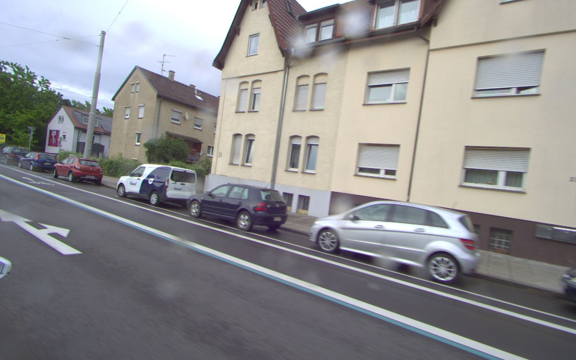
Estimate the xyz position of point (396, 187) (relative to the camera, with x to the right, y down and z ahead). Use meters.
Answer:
(4.55, -0.01, 12.62)

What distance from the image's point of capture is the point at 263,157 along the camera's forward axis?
56.1ft

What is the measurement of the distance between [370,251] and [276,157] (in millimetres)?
10230

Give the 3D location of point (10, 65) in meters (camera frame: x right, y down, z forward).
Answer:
(-47.62, -20.19, 50.52)

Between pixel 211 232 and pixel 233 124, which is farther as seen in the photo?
pixel 233 124

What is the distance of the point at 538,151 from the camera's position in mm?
9776

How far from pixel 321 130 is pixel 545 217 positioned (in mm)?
9378

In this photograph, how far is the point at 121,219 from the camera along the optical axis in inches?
336

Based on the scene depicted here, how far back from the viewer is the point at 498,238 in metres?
10.6

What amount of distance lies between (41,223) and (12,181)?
11.7 m

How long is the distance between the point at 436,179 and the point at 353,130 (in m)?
4.25

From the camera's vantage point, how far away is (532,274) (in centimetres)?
804

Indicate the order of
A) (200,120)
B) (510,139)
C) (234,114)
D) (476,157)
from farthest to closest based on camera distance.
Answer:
1. (200,120)
2. (234,114)
3. (476,157)
4. (510,139)

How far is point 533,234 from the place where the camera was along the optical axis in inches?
383

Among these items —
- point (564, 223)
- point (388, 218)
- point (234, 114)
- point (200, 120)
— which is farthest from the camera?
point (200, 120)

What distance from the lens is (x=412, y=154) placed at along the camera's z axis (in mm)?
12302

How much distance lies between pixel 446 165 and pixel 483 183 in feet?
4.63

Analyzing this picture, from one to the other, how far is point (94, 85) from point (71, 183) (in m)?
10.0

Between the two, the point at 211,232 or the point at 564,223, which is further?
the point at 564,223

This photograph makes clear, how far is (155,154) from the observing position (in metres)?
26.2

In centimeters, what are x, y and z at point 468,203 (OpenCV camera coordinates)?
(657, 56, 1085)

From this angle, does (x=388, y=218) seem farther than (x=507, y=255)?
No

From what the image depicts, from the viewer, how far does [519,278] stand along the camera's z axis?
7346mm
